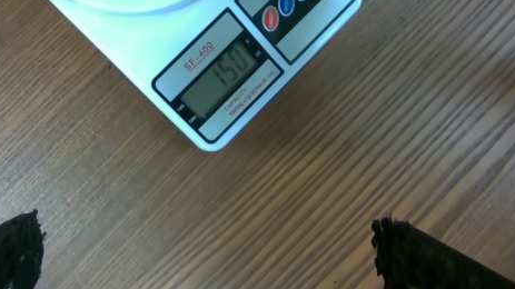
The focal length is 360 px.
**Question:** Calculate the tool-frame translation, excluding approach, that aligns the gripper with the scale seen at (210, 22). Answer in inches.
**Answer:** Left 0.2in and up 0.9in.

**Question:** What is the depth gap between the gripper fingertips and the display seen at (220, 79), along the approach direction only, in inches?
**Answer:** 5.5in.

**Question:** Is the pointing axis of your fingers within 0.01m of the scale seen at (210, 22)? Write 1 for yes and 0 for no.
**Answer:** 0

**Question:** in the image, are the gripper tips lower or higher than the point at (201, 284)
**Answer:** Higher.

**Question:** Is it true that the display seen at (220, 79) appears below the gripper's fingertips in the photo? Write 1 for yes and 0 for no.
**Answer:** 0.

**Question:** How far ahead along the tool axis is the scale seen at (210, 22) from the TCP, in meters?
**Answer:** About 0.151m.

